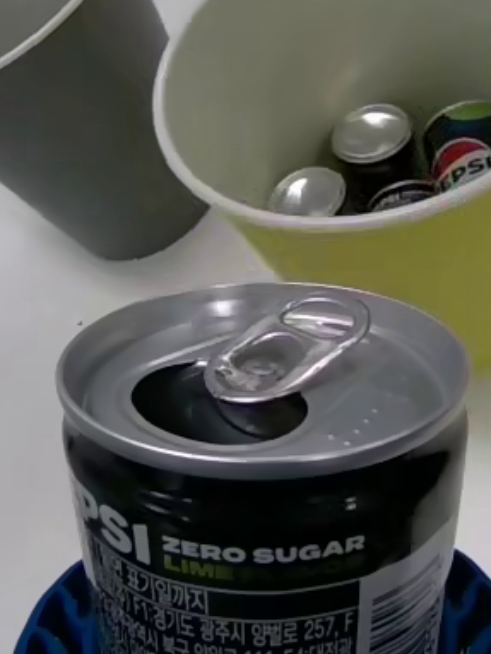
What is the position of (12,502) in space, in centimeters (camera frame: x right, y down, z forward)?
(-17.8, 13.5, 51.9)

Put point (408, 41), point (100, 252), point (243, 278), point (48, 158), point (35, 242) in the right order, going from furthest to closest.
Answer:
point (35, 242) > point (100, 252) > point (243, 278) > point (48, 158) > point (408, 41)

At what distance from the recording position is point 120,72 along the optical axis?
17.65 inches

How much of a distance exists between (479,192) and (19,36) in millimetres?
456

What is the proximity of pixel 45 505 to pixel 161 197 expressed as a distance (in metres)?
0.253

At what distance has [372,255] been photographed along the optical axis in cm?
27.3

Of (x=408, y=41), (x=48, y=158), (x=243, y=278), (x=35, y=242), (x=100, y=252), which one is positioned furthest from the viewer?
(x=35, y=242)

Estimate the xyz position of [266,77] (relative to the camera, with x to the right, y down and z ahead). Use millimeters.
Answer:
(12, -146, 395)

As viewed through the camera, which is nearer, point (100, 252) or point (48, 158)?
point (48, 158)

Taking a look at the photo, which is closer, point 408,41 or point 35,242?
point 408,41

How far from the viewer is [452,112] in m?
0.398

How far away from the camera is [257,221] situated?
0.273 meters

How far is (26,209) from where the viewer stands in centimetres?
66.8

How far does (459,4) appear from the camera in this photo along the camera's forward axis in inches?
14.30

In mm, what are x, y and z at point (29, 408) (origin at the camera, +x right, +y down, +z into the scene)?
(-176, 67, 556)

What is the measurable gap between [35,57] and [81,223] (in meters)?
0.164

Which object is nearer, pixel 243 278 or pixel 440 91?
pixel 440 91

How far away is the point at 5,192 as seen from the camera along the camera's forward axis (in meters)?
0.692

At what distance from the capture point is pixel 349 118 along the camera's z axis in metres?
0.435

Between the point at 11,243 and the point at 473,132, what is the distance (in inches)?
17.70

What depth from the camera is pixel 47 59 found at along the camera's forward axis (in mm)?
405

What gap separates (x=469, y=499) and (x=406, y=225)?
0.713 feet

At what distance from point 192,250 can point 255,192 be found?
174mm
